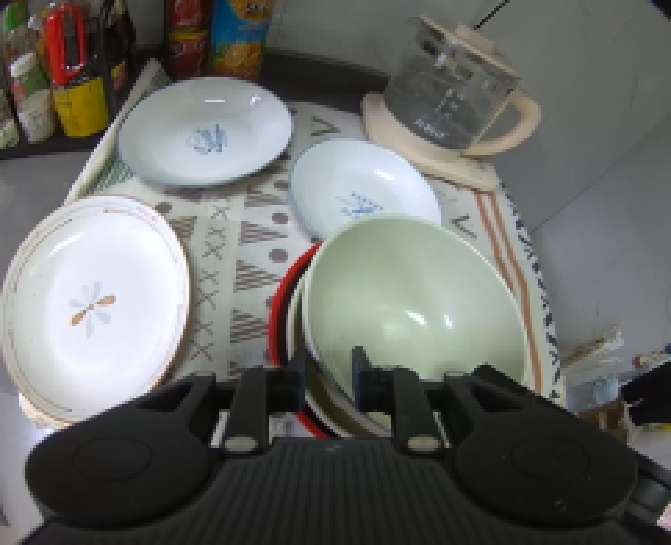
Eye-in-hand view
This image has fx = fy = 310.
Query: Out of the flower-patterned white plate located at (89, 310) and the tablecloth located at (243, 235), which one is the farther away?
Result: The tablecloth is deeper.
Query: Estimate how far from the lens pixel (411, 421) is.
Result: It's about 71 mm away.
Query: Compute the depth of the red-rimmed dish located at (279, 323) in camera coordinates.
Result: Its depth is about 178 mm.
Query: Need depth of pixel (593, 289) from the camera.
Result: Roughly 706 mm.
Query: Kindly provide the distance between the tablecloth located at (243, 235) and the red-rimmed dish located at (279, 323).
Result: approx 136 mm
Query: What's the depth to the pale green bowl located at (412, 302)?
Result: That's 223 mm.
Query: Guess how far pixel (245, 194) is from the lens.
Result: Looks like 306 mm.
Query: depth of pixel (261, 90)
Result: I'd estimate 335 mm.
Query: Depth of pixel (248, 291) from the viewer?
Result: I'd estimate 264 mm.
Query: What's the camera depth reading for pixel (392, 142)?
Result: Approximately 375 mm.
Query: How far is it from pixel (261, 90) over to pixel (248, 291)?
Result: Looks like 259 mm.
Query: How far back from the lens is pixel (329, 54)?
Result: Somewhere near 402 mm.
